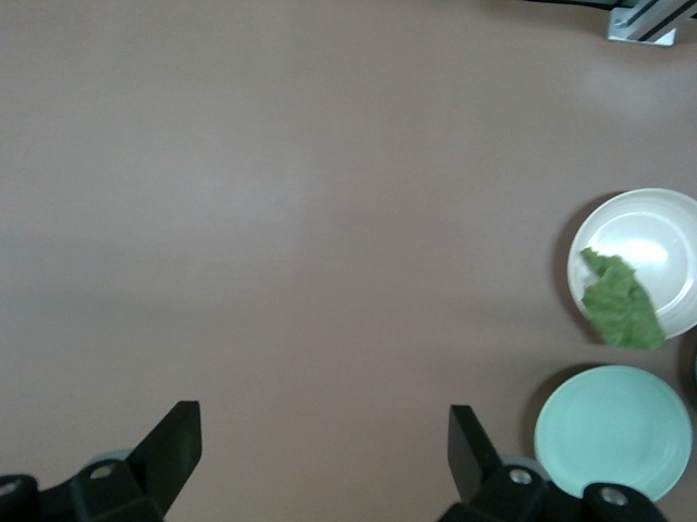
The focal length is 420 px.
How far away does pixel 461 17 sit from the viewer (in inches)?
22.13

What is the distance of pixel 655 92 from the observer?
1.811ft

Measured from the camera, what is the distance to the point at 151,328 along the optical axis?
60.7cm

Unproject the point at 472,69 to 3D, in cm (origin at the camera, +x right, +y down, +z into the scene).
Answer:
(16.2, -26.5, 56.5)

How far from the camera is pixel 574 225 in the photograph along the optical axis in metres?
0.567

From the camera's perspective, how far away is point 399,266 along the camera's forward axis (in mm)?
583

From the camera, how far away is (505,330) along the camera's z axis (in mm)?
578

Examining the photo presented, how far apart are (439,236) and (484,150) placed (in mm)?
130

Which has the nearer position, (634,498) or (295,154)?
(634,498)

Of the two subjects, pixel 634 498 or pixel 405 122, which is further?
pixel 405 122

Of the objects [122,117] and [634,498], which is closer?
[634,498]

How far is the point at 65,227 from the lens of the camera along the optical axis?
0.609 meters

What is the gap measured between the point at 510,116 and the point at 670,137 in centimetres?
21.1

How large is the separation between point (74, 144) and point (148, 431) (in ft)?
1.414

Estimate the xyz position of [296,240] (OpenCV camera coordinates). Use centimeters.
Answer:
(-7.7, -3.5, 59.0)

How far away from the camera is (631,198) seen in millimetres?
546

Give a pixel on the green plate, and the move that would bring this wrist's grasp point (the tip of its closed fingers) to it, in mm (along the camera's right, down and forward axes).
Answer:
[614,432], offset (366, 164, 402)

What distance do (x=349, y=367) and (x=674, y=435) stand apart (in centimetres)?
44.2
